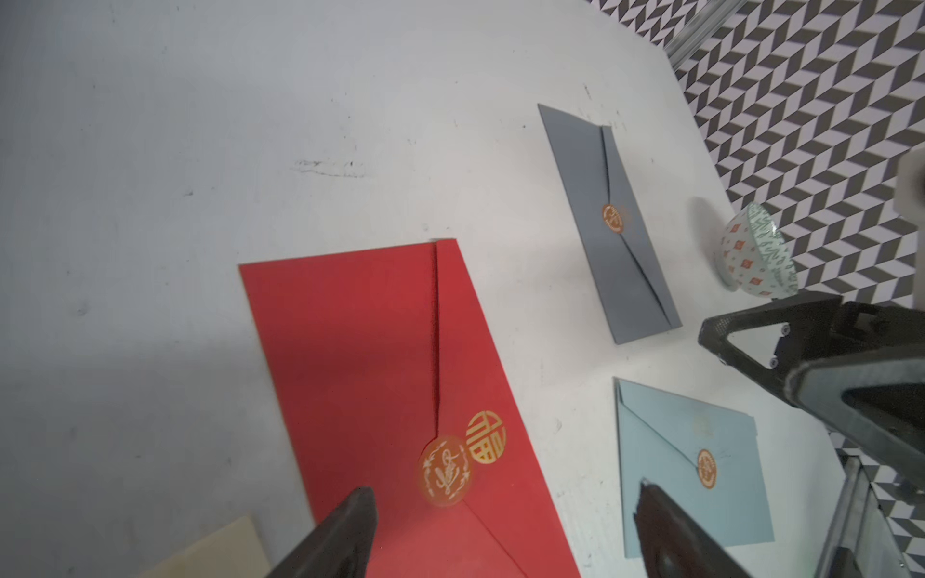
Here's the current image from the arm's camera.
Input: With the photo rotated by one half turn, is the round orange seal at (444, 468) to the right or left of the dark grey envelope at (640, 311)?
Output: Right
Input: Would the dark grey envelope at (640, 311) need a longer hook than the round orange seal at (444, 468) to pull it in to the camera?
Output: Yes
Input: If the arm must grab whichever item is horizontally nearer the right edge of the image, which does it take, the dark grey envelope at (640, 311) or the round orange seal at (444, 468)?
Output: The dark grey envelope
Input: If the items were listed from top to bottom as they appear in the image, would the dark grey envelope at (640, 311) come after the round orange seal at (444, 468)?
Output: No
